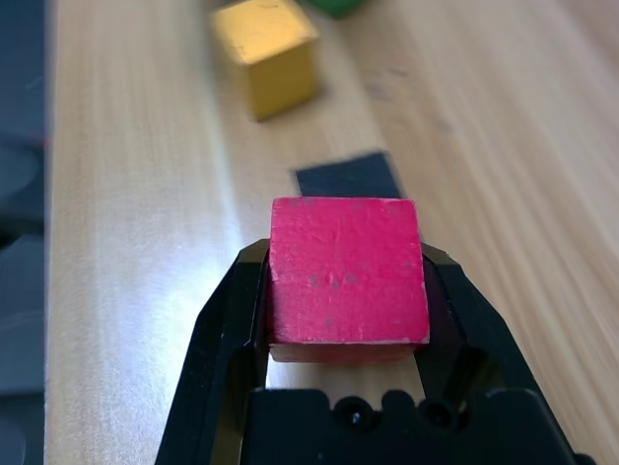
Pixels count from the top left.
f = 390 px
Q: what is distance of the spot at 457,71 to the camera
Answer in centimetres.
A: Its depth is about 22.1 cm.
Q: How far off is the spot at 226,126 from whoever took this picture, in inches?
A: That's 8.2 in.
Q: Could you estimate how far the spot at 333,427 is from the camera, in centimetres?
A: Looks like 5.8 cm.
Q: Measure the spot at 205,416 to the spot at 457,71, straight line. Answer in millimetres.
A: About 223 mm apart.
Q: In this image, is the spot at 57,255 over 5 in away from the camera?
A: Yes
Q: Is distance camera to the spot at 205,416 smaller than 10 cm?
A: Yes
